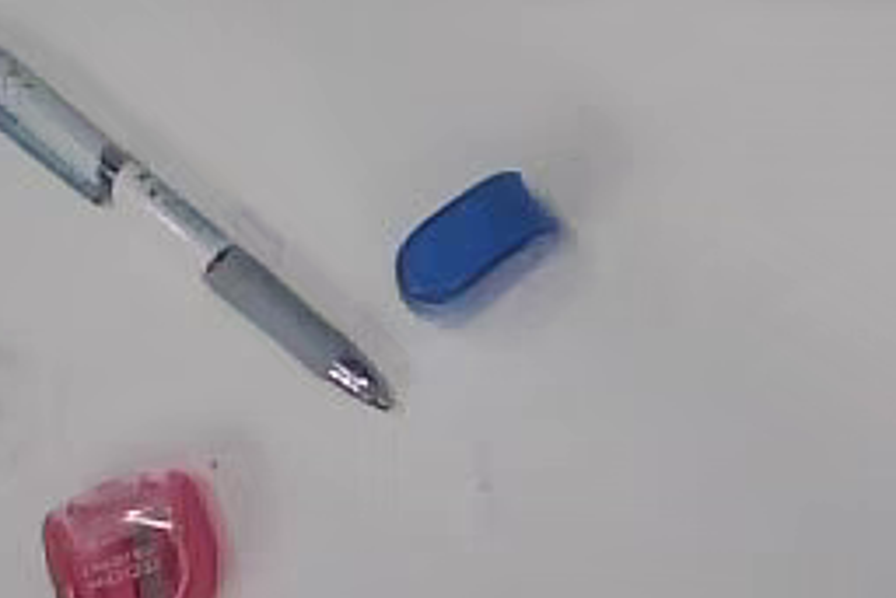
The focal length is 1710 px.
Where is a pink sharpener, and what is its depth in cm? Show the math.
Position in the image: (134, 557)
Edges: (51, 576), (226, 541)
Span in the image = sqrt((226 - 51)^2 + (576 - 541)^2) = 178 px
True span ≈ 4.1 cm
Distance from the camera = focal length * true span / span in the image = 1710 * 4.1 / 178 = 39.4 cm
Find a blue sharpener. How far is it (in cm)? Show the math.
Position in the image: (481, 239)
Edges: (400, 298), (539, 197)
Span in the image = sqrt((539 - 400)^2 + (298 - 197)^2) = 172 px
True span ≈ 4.0 cm
Distance from the camera = focal length * true span / span in the image = 1710 * 4.0 / 172 = 39.8 cm
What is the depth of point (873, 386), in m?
0.409
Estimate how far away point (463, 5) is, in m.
0.430
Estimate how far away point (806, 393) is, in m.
0.411
